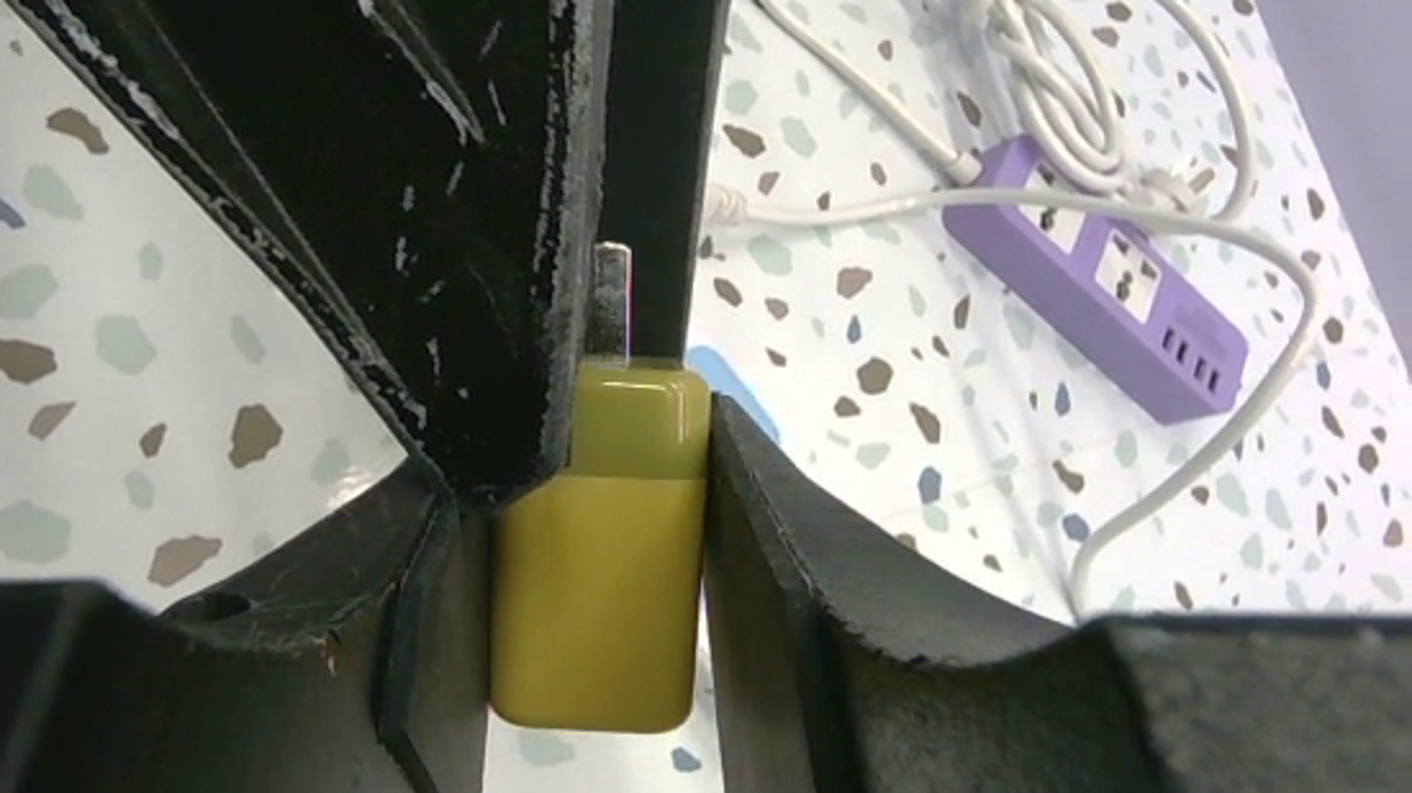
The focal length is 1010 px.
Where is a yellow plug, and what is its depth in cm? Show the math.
Position in the image: (599, 553)
Opposite edges: (588, 730), (609, 358)
Apparent size = sqrt((609 - 588)^2 + (730 - 358)^2) = 373 px
Physical size: about 4.5 cm
Distance from the camera = focal length * physical size / apparent size = 1010 * 4.5 / 373 = 12.2 cm
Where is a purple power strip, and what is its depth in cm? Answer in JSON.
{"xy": [1089, 270], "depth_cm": 44.1}
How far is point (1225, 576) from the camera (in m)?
0.469
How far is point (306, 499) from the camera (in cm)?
31.0
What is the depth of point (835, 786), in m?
0.061
